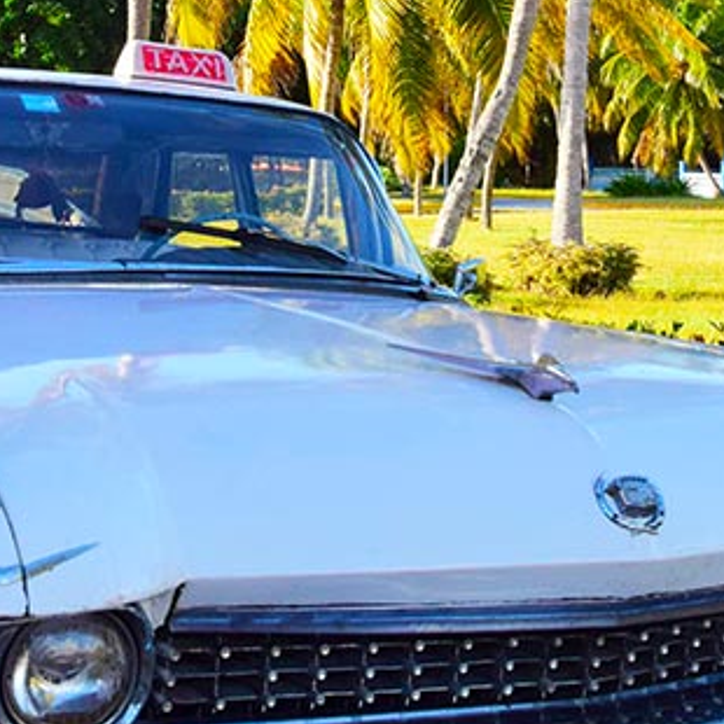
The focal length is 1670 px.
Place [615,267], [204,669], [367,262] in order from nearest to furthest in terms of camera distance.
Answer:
[204,669] < [367,262] < [615,267]

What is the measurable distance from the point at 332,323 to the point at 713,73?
5646cm

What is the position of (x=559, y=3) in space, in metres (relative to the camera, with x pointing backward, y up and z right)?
(-23.29, 4.94, 2.71)

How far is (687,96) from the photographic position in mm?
58431

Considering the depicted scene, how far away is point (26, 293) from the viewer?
3.39 meters

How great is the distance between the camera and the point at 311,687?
232 cm

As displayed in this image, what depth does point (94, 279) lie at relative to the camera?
3630 millimetres

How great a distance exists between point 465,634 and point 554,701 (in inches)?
8.4

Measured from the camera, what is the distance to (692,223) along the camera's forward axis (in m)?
39.8

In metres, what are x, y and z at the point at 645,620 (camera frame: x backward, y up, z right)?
(-2.50, -0.39, 0.42)

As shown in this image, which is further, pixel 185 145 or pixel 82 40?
pixel 82 40

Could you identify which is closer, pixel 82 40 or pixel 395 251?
pixel 395 251

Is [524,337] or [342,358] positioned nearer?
[342,358]

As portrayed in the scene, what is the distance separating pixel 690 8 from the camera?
57312 millimetres

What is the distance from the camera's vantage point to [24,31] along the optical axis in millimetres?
31544

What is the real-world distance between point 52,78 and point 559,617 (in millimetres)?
2290

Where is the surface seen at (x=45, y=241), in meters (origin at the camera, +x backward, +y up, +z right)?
(-3.78, 0.27, -0.72)

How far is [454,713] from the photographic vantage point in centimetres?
240

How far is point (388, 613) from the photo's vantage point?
2.32 m

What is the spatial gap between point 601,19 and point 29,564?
24288 millimetres

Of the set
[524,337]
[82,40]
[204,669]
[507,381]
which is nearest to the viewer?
[204,669]

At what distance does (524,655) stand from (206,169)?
2.03 m

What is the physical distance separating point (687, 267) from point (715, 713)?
835 inches
